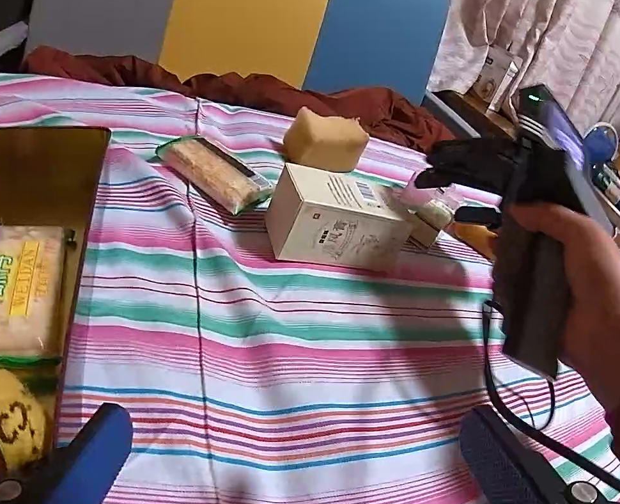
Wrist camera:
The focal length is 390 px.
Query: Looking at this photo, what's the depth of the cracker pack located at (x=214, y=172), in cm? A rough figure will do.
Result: 31
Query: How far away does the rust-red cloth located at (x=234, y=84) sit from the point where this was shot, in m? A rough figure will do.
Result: 0.50
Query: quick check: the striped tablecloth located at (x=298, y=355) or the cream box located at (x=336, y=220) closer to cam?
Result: striped tablecloth
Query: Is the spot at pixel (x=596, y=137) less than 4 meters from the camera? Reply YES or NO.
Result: YES.
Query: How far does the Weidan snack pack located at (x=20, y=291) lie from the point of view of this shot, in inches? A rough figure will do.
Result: 7
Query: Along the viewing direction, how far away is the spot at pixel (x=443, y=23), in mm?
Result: 1014
